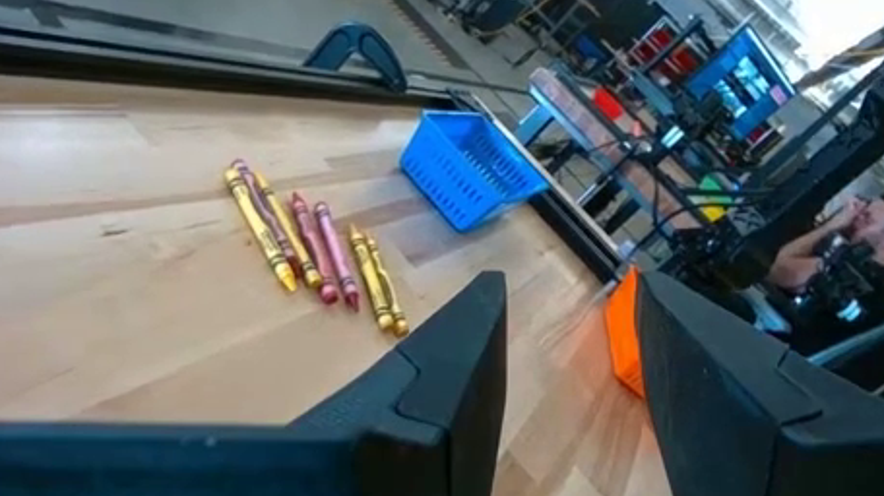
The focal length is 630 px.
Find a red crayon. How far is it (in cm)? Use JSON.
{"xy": [309, 231], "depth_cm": 39.6}
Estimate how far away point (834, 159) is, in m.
0.681
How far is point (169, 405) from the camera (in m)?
0.252
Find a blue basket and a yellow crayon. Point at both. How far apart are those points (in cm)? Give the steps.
Blue basket: pixel (464, 163), depth ≈ 54.7 cm
Yellow crayon: pixel (278, 264), depth ≈ 35.2 cm
Difference across the image ≈ 10.9 cm
Depth difference = 54.7 − 35.2 = 19.5 cm
Straight-line distance = √(difference across the image² + depth difference²) = √(10.9² + 19.5²) = 22.3 cm
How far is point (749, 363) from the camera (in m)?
0.071
